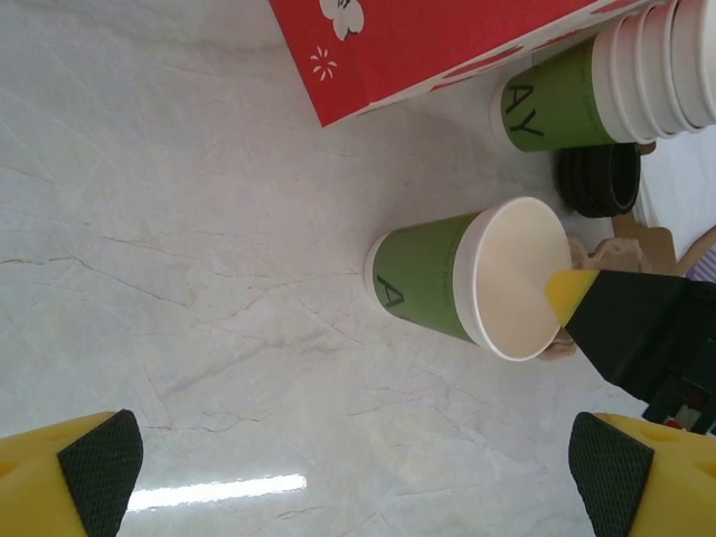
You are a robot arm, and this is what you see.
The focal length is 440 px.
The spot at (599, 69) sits 0.29 meters from the camera.
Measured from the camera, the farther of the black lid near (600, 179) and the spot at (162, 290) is the black lid near (600, 179).
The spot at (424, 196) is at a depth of 0.34 meters.
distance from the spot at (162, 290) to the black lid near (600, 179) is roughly 0.38 meters
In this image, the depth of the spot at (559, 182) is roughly 0.44 meters.
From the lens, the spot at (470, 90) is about 0.37 meters away.
